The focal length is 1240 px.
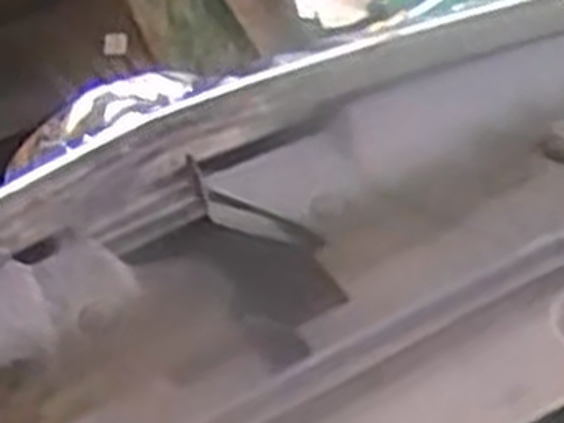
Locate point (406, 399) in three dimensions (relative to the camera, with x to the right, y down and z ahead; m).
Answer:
(0.061, 0.091, 0.611)

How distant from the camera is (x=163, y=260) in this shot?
0.714m

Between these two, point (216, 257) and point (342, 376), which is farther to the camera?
point (216, 257)

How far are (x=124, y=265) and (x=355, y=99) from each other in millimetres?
168

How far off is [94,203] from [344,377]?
0.579 feet

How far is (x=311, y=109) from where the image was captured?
2.400ft

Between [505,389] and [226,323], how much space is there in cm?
16.4

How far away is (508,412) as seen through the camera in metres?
0.589

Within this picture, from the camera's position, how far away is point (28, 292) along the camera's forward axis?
681 mm

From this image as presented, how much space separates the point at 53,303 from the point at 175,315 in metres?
0.066

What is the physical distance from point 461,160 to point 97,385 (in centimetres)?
24.8

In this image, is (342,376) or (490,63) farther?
(490,63)

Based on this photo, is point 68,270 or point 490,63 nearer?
point 68,270

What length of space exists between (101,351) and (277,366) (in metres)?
0.095

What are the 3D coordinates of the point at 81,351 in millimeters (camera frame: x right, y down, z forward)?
(-107, 74, 675)

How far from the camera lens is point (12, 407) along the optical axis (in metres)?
0.655

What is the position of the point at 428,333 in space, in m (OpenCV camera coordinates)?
(0.077, 0.064, 0.651)

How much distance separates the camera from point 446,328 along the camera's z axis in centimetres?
65.0

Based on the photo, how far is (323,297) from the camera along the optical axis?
69.4cm

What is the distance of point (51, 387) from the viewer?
26.06 inches

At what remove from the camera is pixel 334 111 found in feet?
2.420
